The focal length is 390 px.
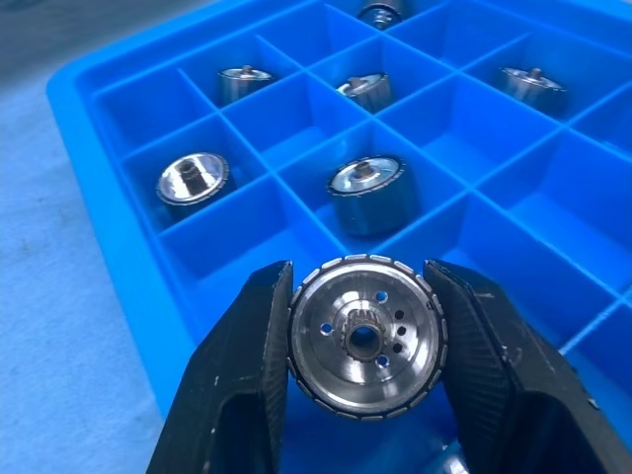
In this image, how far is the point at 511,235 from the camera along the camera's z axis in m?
0.130

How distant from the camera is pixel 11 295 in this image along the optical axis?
0.189 meters

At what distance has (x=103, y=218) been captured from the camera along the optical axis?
0.436 feet

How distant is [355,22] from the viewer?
0.220 meters

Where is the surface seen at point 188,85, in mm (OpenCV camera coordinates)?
(-68, -83, 205)

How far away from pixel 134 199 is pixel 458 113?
15.4 cm

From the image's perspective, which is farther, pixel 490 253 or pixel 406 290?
pixel 490 253

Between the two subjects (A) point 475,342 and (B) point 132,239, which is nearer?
(A) point 475,342

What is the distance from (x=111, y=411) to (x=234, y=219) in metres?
0.088

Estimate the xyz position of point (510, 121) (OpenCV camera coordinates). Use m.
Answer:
(0.085, -0.052, 0.169)

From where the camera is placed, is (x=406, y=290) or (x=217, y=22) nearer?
(x=406, y=290)

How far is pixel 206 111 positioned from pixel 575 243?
0.181 m

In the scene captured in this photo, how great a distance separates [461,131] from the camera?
0.194 metres

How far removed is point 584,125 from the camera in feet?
0.518

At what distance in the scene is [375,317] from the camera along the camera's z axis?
0.085m

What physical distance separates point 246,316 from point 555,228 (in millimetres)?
145

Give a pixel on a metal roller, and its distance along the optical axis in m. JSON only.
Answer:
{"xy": [360, 336], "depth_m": 0.085}

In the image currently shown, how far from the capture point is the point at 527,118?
16.1 cm
